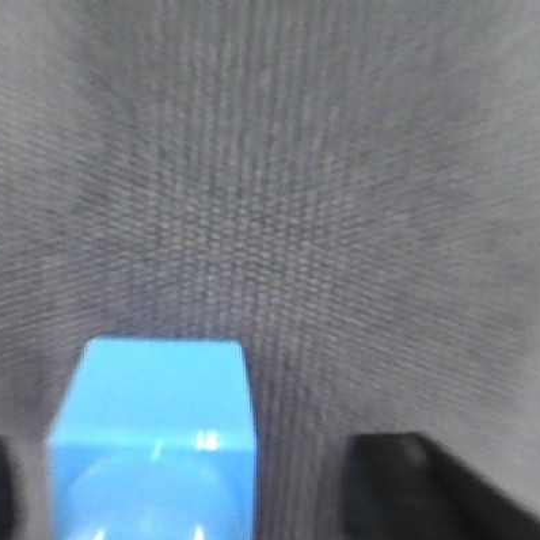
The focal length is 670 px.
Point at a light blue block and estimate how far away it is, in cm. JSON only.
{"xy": [153, 428], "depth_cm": 9.9}
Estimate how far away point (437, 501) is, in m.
0.091
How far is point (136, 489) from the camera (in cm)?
9.1
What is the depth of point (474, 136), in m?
0.114
